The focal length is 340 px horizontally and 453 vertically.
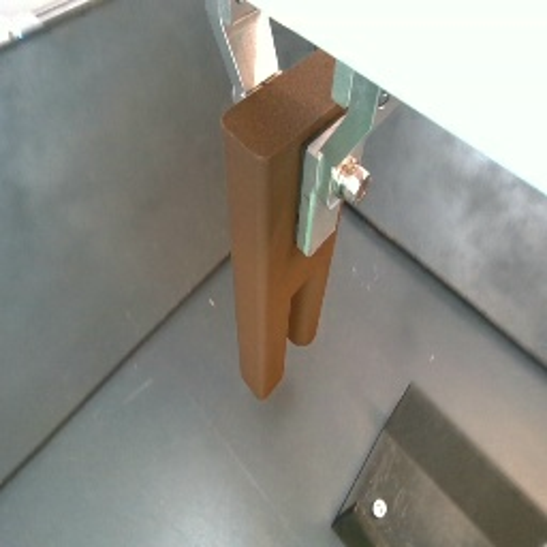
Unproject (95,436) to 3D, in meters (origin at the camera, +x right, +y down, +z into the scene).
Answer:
(-0.152, 0.107, 0.294)

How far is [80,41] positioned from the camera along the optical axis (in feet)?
0.929

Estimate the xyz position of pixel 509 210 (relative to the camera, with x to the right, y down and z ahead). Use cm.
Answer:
(24.5, -5.0, 33.4)

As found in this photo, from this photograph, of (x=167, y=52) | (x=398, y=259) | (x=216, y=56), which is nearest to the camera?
(x=167, y=52)

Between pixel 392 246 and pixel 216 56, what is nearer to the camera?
pixel 216 56

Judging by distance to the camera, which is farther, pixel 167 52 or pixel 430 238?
pixel 430 238

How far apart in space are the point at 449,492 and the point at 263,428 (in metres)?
0.159

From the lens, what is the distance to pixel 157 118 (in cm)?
32.3

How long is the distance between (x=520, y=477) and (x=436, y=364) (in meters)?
0.093

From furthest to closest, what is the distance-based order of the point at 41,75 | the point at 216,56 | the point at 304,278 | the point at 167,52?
the point at 216,56 > the point at 167,52 > the point at 41,75 > the point at 304,278

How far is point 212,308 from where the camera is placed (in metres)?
0.353

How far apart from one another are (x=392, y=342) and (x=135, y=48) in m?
0.328

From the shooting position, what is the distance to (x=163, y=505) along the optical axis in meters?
0.272

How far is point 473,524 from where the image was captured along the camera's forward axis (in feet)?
0.868

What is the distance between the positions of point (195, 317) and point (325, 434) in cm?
15.5

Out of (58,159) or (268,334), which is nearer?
(268,334)

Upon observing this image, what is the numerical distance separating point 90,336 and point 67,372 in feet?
0.096

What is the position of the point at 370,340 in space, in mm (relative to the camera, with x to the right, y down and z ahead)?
(106, 50, 342)

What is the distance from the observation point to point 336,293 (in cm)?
36.5

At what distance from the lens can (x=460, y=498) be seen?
0.880 feet

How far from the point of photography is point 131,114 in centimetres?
31.0

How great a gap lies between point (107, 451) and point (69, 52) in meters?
0.258

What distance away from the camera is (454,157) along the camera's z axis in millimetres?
357
